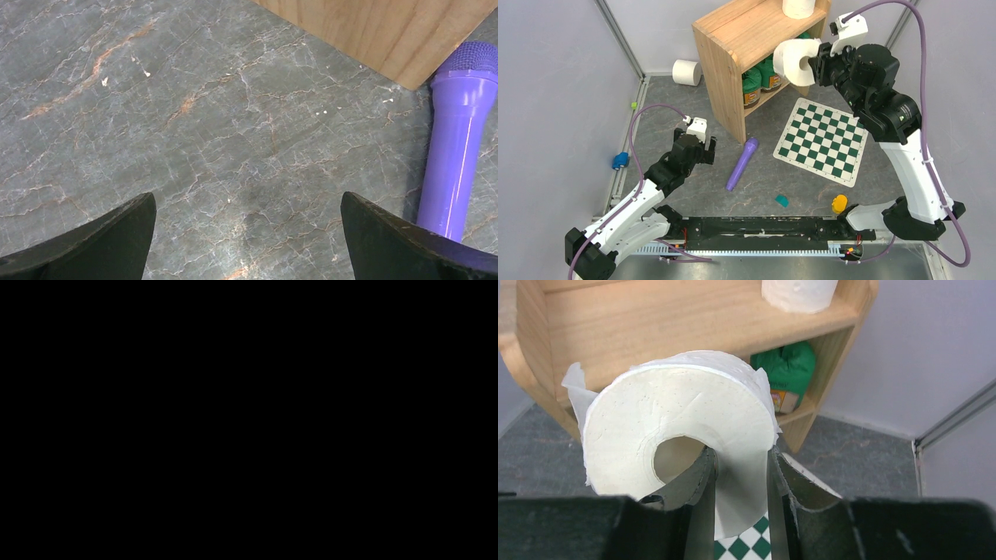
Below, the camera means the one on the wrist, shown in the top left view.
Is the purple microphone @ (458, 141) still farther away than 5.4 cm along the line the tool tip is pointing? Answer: yes
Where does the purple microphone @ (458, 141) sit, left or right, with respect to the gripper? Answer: right
